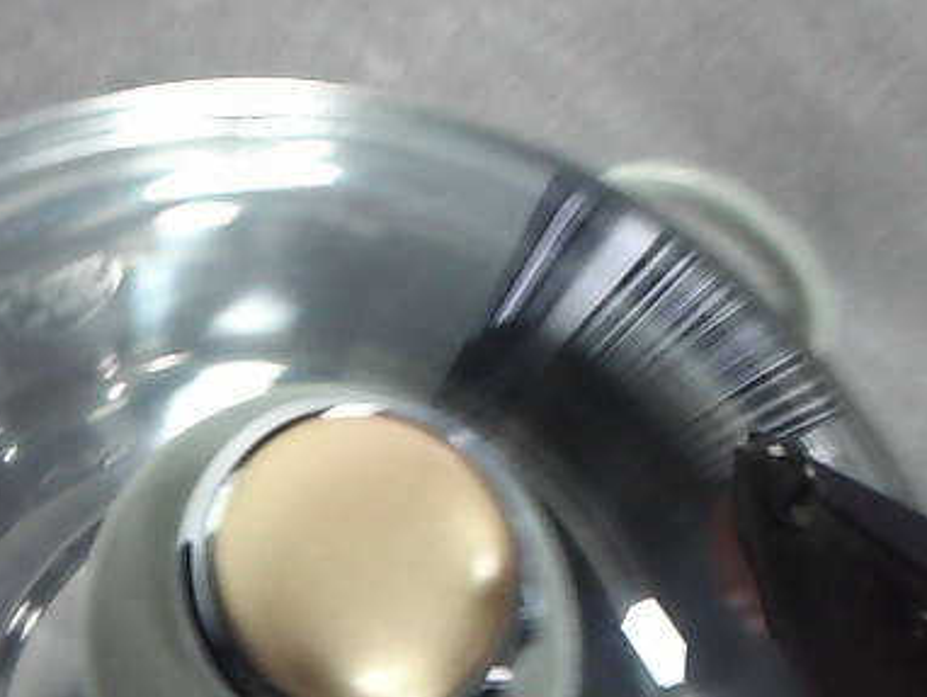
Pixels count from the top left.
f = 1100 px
<question>How far is the lid at (357, 409) from me, looking through this camera?
A: 21 mm
B: 41 mm
C: 81 mm
D: 157 mm</question>
<answer>D</answer>
